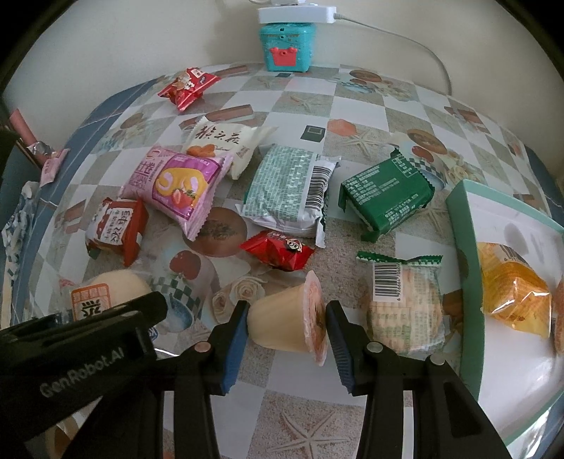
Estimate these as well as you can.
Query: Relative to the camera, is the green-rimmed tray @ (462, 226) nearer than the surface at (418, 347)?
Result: nope
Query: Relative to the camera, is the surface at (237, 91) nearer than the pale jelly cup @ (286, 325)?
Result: nope
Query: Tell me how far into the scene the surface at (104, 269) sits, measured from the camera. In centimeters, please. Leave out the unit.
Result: 14.6
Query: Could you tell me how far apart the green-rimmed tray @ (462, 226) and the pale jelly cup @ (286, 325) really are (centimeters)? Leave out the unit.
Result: 15.0
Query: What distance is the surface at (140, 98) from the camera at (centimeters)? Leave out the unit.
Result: 28.5
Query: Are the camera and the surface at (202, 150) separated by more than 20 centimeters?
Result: nope
